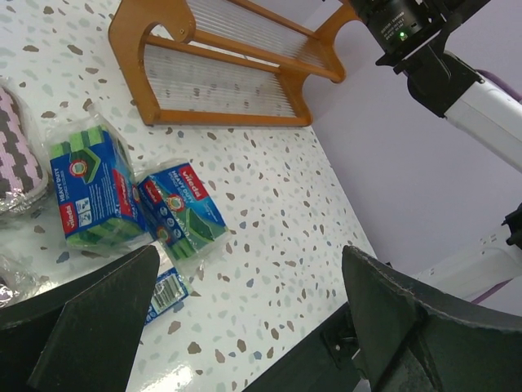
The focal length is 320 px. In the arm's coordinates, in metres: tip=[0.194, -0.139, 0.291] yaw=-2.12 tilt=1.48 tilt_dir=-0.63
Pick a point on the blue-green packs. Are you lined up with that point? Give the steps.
Blue-green packs: pixel (90, 192)
Where the gripper would land if it went straight down: (76, 342)
Offset right in the image ≈ -0.046 m (measured parallel to the ground, though from here the point appears right of the landing spot)
Offset up in the image ≈ 0.128 m
Image right, in the arm's axes = (cos(yaw), sin(yaw)) = (cos(-2.12), sin(-2.12)) = (-0.522, -0.853)
Image up, in the arm's axes = (-sin(yaw), cos(yaw)) = (0.853, -0.522)
Move = offset right × image right + offset up × image up = -0.046 × (-0.522, -0.853) + 0.128 × (0.853, -0.522) = (0.133, -0.028) m
Target = tip + move = (0.194, -0.139) + (0.133, -0.028) = (0.327, -0.167) m
Distance to move = √(0.133² + (-0.028)²) = 0.136 m
Lined up (within 0.02 m)? 0.136 ≥ 0.02, so no
